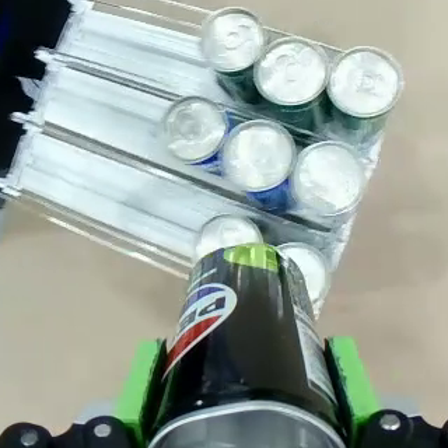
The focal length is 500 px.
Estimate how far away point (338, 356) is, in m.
0.135
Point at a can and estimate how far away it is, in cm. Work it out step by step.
Location: (233, 34)
Endpoints: (203, 52), (259, 56)
Span in the image = √((259 - 203)² + (56 - 52)²) = 56 px
Actual span ≈ 4.3 cm
Distance = focal length · actual span / span in the image = 500 · 4.3 / 56 = 38.4 cm
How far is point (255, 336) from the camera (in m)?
0.126
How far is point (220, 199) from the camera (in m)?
0.499
